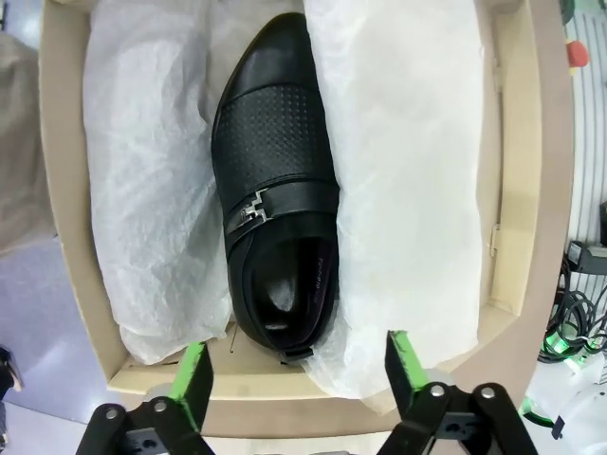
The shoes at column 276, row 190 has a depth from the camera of 7.2 in.
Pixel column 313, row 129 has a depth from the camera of 7.1 in.
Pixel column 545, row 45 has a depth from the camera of 8.9 in.
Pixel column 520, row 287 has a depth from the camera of 11.5 in.
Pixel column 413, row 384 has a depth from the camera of 3.9 in.
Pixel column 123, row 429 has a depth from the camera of 3.1 in.
